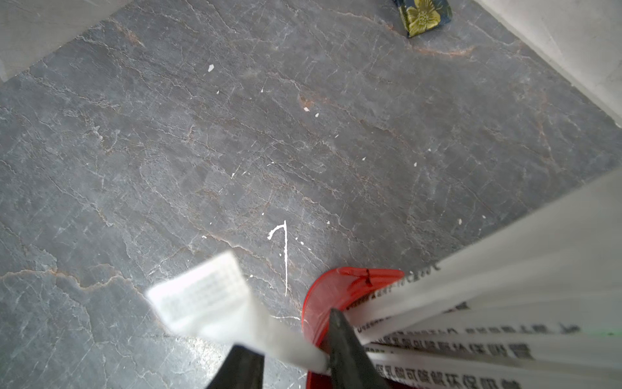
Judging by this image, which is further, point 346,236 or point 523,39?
point 523,39

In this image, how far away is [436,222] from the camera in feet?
0.761

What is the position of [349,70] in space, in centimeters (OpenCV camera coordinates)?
(6.2, -14.3, 26.9)

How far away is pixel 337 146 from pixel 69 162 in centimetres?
30.4

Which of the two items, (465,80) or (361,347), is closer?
(361,347)

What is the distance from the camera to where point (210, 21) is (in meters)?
0.284

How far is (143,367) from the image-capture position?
20.6 cm

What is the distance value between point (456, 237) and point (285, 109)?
22.9cm

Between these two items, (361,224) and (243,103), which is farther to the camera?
(243,103)

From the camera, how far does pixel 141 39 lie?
0.279 m

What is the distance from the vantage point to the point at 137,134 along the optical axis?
0.830 ft

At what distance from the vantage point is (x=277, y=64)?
0.889ft

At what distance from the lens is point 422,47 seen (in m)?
0.274

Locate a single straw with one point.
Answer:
[208,302]

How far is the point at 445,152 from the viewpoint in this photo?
247mm

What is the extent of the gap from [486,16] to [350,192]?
288mm

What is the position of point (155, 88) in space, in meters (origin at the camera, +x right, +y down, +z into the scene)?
(-0.176, -0.121, 0.265)

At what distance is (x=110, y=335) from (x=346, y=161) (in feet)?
0.948
